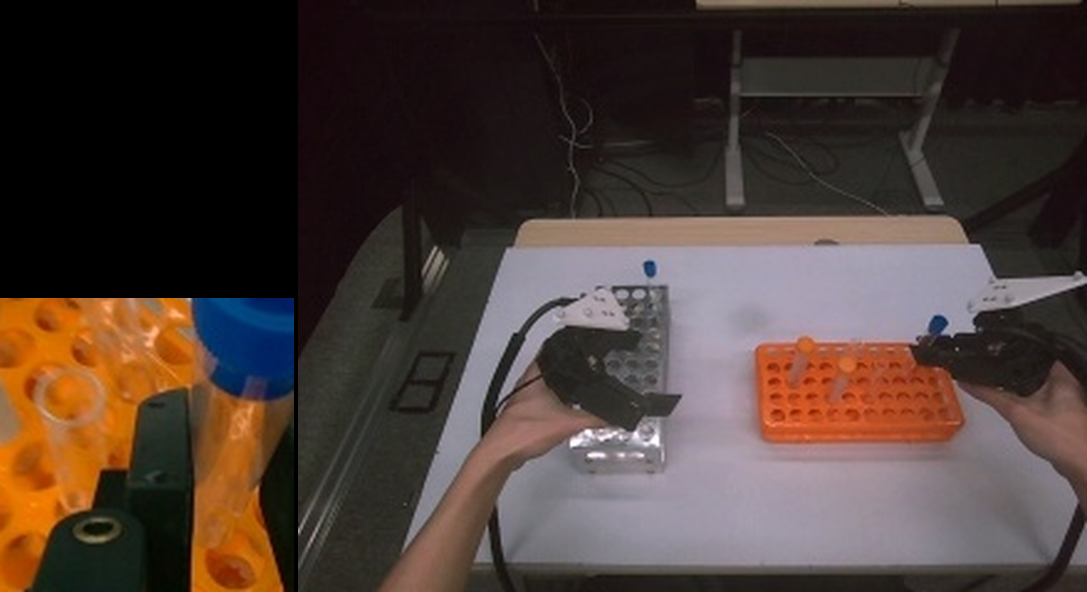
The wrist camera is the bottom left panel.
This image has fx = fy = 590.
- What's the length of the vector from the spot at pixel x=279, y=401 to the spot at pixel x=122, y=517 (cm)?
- ~2.3 centimeters
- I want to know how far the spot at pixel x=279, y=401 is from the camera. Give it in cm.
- ~6.5 centimeters
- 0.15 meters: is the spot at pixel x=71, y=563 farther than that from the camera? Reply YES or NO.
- NO
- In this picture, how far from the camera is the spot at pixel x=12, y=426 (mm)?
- ~195 millimeters
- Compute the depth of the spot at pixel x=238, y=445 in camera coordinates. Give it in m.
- ~0.076 meters
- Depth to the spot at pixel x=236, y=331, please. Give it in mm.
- ~54 millimeters
